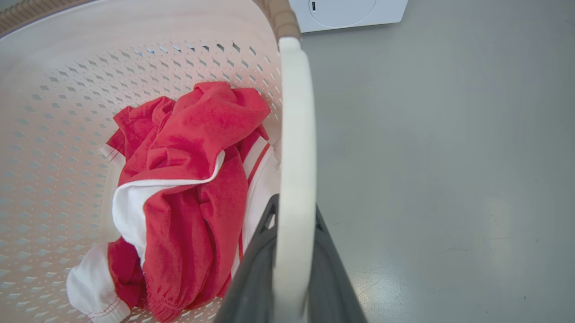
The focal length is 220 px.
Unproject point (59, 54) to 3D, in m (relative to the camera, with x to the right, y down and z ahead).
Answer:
(-0.187, -0.103, 0.169)

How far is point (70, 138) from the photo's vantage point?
21.0 cm

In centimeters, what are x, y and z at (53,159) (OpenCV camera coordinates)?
(-22.7, -2.0, 20.4)

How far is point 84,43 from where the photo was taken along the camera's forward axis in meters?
0.165

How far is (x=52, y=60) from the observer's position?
17.2cm

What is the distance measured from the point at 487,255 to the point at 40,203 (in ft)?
1.356

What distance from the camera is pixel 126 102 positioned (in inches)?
9.00

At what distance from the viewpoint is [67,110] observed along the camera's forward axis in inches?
7.85

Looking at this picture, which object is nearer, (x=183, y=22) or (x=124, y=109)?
(x=183, y=22)

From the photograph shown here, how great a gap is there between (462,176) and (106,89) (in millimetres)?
347

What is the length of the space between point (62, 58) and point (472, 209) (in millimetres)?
377

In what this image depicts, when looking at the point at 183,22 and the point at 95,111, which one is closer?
the point at 183,22

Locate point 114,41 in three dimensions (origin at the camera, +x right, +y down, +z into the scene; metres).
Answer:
(-0.138, -0.110, 0.169)

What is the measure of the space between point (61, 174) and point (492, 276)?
1.349ft

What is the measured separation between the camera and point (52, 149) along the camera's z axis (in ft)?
0.659

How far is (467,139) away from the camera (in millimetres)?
204

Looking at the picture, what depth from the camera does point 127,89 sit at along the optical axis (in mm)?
215

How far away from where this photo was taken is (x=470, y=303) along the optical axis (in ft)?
0.586

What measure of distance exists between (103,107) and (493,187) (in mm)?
385

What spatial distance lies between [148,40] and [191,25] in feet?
0.143
